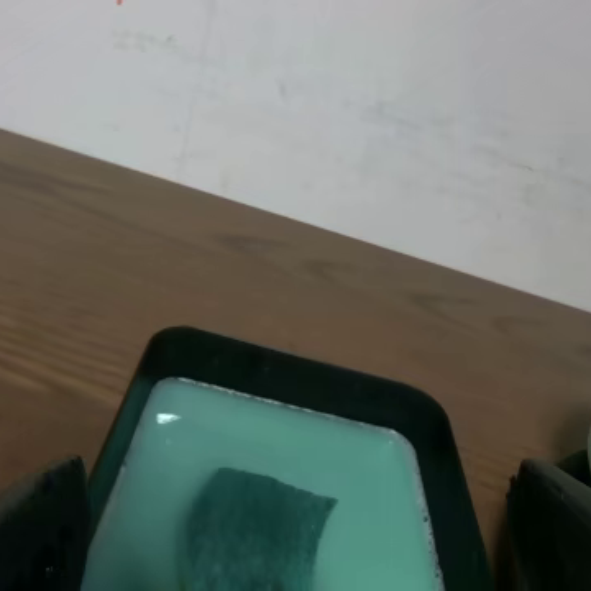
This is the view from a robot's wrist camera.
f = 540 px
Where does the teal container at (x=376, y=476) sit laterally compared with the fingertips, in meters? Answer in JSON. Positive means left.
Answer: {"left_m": -0.046}
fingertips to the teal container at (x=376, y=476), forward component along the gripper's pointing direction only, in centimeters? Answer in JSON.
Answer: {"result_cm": 16.4}
